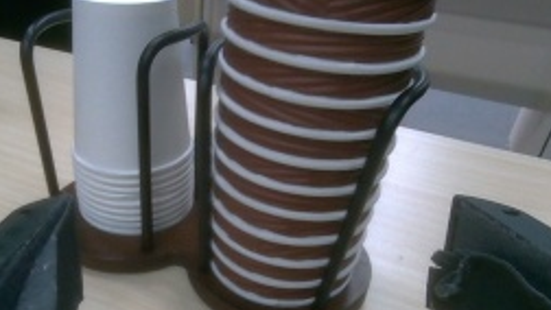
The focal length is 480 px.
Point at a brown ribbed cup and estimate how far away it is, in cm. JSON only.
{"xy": [302, 40], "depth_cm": 17.2}
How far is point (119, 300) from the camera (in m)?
0.259
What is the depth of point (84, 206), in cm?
29.1
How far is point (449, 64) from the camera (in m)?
1.480
